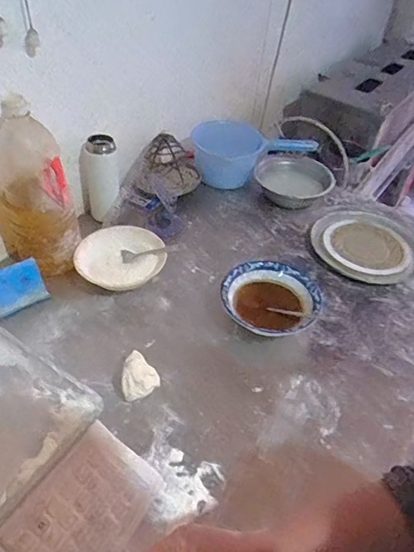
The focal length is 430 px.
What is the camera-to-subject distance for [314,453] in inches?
24.00

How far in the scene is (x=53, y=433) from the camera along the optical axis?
50.9cm

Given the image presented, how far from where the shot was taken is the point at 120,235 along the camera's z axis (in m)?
0.870

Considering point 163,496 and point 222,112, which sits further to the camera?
point 222,112

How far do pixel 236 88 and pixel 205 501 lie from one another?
116.9cm

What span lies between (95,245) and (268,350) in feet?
1.278

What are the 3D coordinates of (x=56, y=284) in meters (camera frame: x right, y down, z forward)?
(-0.287, 0.016, 0.817)

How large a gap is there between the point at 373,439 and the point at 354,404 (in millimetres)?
58

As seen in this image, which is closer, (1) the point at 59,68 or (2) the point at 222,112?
(1) the point at 59,68

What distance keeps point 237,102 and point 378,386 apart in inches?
40.05

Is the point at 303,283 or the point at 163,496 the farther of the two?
the point at 303,283

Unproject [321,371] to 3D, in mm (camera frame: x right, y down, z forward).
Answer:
(191, 160, 714)

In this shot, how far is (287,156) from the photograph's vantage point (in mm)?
1144

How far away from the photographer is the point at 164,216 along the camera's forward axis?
1.000 meters

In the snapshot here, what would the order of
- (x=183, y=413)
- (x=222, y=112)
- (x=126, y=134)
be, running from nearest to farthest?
(x=183, y=413)
(x=126, y=134)
(x=222, y=112)

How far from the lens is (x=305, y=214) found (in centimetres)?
107.1

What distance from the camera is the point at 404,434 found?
642 millimetres

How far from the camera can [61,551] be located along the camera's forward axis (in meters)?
0.465

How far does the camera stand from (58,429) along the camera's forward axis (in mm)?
512

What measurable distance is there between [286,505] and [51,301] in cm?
52.3

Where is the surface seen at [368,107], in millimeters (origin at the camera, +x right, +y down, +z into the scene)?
(598, -622, 1580)

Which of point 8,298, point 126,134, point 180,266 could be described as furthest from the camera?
point 126,134

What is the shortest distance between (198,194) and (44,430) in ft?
2.314
